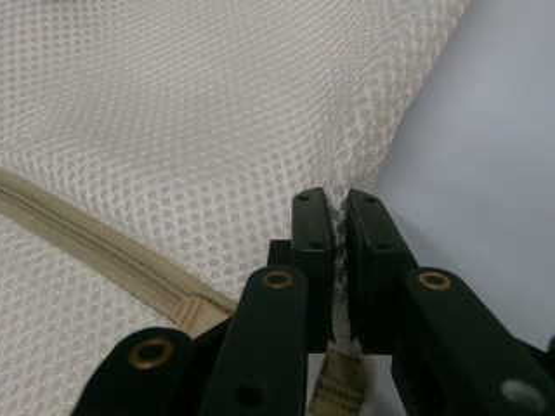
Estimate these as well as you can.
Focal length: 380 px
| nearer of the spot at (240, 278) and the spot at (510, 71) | the spot at (240, 278) |
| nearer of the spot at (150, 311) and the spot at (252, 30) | the spot at (150, 311) |
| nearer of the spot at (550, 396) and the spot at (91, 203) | the spot at (550, 396) |
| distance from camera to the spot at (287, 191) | 134 mm |
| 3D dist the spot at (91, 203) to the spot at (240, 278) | 70 mm |
